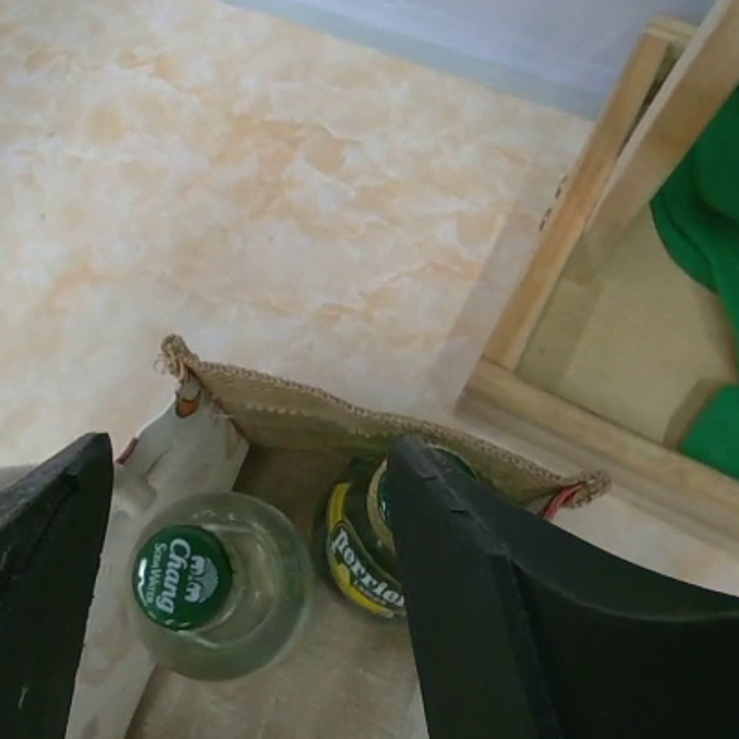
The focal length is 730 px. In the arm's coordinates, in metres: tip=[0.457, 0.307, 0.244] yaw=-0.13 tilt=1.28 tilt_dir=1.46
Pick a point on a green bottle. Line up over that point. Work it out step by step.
Green bottle: pixel (365, 551)
Going straight down, the gripper lands at: (278, 524)
Gap right in the picture ≈ 0.027 m
Gap up in the picture ≈ -0.012 m
Picture right, in the arm's axes = (cos(yaw), sin(yaw)) = (cos(-0.13), sin(-0.13)) = (0.992, -0.130)
Picture up, in the arm's axes = (-sin(yaw), cos(yaw)) = (0.130, 0.992)
Move = gap right × picture right + gap up × picture up = 0.027 × (0.992, -0.130) + (-0.012) × (0.130, 0.992) = (0.025, -0.015) m
Target = tip + move = (0.457, 0.307) + (0.025, -0.015) = (0.482, 0.292) m
Length of the move = √(0.025² + (-0.015)²) = 0.029 m
Lined up before moving (within 0.02 m)? 0.029 ≥ 0.02, so no
